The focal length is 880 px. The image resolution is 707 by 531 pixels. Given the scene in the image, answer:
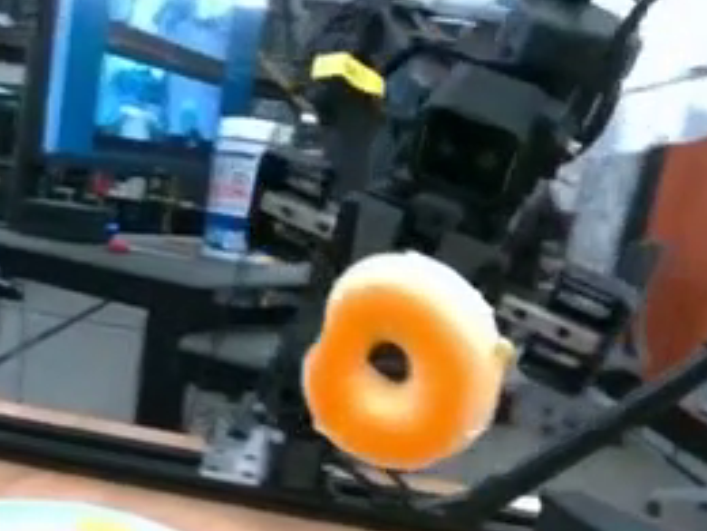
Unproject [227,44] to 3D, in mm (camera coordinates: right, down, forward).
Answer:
(-231, -391, 1605)

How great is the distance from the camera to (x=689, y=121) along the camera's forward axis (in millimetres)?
5491

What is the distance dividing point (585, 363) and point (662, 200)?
5254 mm

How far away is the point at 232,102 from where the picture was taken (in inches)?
64.66

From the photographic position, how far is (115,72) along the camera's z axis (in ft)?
4.239

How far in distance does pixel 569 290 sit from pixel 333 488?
40.1cm

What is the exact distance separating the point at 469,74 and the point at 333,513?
17.02 inches

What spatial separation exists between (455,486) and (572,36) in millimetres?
462

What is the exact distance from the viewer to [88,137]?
1258mm

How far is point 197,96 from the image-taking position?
152.3cm

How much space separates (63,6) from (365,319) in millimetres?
989

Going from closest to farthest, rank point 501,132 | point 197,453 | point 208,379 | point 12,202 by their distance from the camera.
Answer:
point 501,132 < point 197,453 < point 208,379 < point 12,202

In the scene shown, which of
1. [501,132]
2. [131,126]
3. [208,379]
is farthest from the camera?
[131,126]

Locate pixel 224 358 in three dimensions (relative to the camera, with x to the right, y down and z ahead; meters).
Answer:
(-0.157, 0.111, 1.054)

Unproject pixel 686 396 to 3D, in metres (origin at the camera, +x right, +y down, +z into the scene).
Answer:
(0.258, 0.106, 0.755)

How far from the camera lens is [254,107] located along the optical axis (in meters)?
1.733

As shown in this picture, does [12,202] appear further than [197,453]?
Yes

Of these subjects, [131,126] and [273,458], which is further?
[131,126]

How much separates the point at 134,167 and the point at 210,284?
377 mm

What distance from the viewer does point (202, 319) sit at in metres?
1.101

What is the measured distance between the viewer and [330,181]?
0.439 metres

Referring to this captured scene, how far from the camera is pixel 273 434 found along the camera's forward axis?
755 millimetres

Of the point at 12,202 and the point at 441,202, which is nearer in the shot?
the point at 441,202
